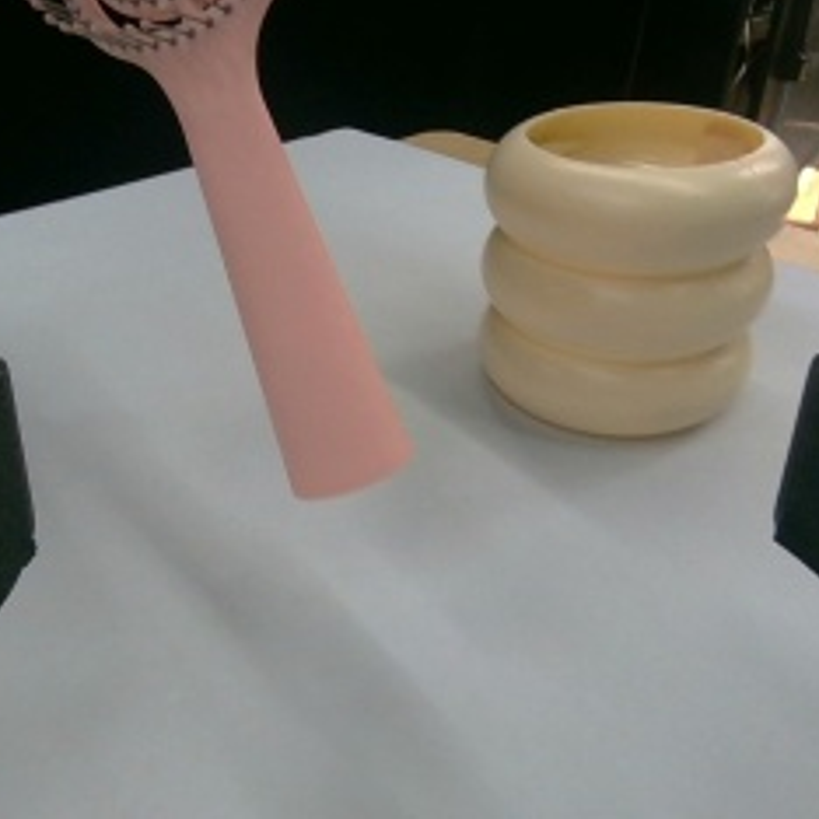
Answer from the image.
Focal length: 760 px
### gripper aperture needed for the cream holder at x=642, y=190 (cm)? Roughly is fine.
10 centimetres

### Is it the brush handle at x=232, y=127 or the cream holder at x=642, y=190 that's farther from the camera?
the cream holder

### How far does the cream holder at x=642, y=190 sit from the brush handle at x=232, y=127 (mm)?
126 millimetres

